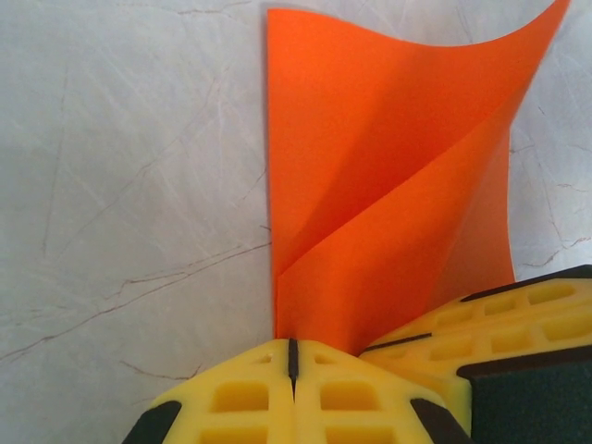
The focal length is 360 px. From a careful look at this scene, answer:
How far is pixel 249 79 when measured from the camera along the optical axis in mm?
83

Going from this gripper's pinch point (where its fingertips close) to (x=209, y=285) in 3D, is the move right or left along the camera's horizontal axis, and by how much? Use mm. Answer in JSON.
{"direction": "left", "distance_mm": 19}

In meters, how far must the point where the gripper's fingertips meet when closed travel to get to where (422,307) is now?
0.045

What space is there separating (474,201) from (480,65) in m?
0.044

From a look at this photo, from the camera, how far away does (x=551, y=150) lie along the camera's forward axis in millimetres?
144

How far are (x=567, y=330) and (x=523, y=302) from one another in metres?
0.017

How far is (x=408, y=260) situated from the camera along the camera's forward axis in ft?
0.348

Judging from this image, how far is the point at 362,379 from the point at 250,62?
7.2cm

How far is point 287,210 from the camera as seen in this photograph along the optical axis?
9.0cm

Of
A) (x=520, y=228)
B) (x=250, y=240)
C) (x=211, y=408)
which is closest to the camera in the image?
(x=211, y=408)

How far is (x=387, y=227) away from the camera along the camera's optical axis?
0.333 ft

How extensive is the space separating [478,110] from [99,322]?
120mm

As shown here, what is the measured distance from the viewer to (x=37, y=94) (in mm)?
65

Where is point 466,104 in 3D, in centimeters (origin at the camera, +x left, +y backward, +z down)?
(-5.4, -11.1, -3.7)

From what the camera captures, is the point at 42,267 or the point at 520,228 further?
the point at 520,228

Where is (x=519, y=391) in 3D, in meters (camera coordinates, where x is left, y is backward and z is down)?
(-0.041, -0.065, 0.030)

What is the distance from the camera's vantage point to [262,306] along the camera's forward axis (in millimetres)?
90

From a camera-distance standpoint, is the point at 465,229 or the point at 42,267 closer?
the point at 42,267

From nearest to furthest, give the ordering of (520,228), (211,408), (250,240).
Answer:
(211,408), (250,240), (520,228)

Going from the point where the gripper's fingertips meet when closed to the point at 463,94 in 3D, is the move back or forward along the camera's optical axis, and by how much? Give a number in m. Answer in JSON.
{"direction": "forward", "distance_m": 0.018}

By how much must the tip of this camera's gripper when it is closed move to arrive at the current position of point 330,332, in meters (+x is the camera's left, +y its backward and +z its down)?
(-0.010, -0.005, -0.006)

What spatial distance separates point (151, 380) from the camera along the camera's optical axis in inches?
3.11

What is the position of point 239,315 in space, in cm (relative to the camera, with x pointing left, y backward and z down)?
(1.2, -8.7, 2.2)

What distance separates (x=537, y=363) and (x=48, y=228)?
0.093m

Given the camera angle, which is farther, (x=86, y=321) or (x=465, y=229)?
(x=465, y=229)

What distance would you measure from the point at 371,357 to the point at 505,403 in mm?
35

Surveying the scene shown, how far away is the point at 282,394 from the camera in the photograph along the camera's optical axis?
0.212ft
